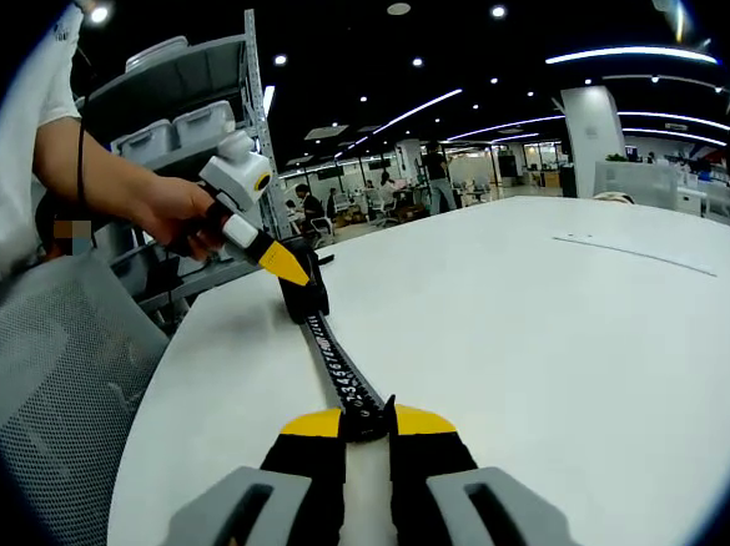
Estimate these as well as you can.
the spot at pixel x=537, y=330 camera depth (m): 0.160
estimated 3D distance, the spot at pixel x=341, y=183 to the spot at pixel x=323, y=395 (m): 5.638
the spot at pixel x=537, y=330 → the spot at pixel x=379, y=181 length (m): 5.623
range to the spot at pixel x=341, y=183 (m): 5.408
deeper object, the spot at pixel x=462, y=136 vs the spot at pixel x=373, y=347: spot at pixel x=462, y=136
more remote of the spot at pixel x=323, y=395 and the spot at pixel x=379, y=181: spot at pixel x=379, y=181
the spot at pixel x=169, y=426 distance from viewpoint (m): 0.132
